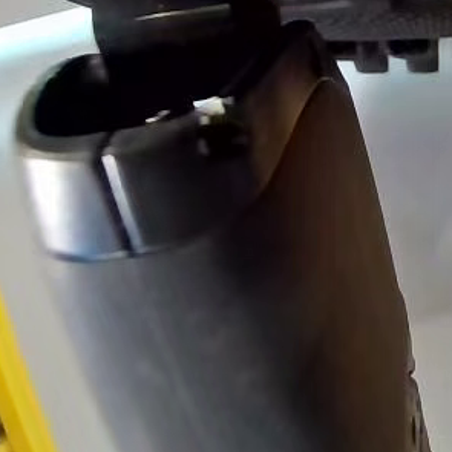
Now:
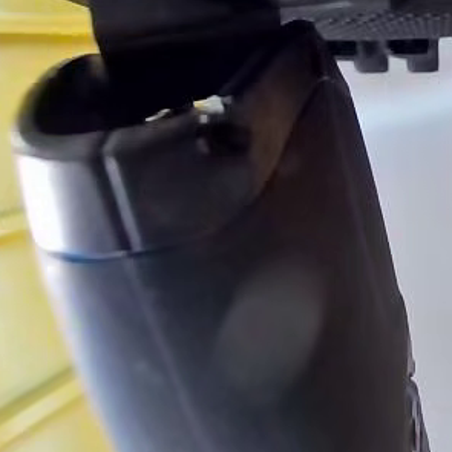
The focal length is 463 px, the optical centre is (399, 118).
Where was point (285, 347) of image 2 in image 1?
moved
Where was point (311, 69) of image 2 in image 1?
on the gripper
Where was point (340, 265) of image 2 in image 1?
on the gripper
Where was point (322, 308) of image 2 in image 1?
on the gripper
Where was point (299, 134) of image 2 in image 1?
on the gripper
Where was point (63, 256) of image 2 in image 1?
on the gripper
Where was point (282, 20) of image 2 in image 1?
on the gripper
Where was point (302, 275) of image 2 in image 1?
on the gripper
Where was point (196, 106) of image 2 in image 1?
on the gripper
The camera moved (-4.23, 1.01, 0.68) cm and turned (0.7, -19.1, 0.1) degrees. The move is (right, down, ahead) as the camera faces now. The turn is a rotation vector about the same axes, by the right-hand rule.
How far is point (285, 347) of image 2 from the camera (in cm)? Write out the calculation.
Match in image 1: it moved, so can't triangulate
Depth ≈ 6.1 cm
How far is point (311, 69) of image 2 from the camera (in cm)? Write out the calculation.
Match in image 1: it moves with the camera, so can't triangulate
Depth ≈ 7.1 cm
